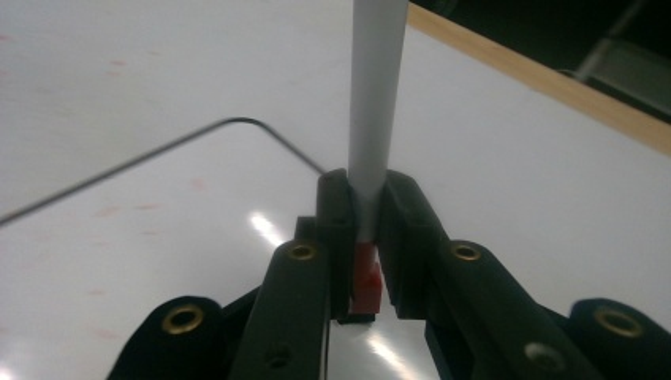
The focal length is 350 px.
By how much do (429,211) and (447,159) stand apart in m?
0.134

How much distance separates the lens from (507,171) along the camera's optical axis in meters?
0.206

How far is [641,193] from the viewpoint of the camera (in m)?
0.209

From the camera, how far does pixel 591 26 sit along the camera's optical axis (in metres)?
1.232

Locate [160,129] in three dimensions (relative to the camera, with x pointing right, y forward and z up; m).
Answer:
(-0.097, 0.190, 0.034)

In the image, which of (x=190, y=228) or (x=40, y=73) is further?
(x=40, y=73)

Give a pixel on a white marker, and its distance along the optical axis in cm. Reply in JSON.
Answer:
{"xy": [377, 87], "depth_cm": 7.6}

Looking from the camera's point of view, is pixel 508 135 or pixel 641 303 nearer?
pixel 641 303

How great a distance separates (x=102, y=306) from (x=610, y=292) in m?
0.217

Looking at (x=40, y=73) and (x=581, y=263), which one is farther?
(x=40, y=73)

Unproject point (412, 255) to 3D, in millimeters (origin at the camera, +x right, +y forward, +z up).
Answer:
(17, 77, -15)

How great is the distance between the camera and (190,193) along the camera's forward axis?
0.161m

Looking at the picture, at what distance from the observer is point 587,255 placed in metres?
0.172

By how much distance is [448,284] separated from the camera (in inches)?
2.58

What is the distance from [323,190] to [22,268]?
0.123 metres

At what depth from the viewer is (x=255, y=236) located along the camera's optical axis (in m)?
0.150

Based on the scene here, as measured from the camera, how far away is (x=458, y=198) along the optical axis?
0.186 meters

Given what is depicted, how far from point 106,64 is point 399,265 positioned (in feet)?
0.780
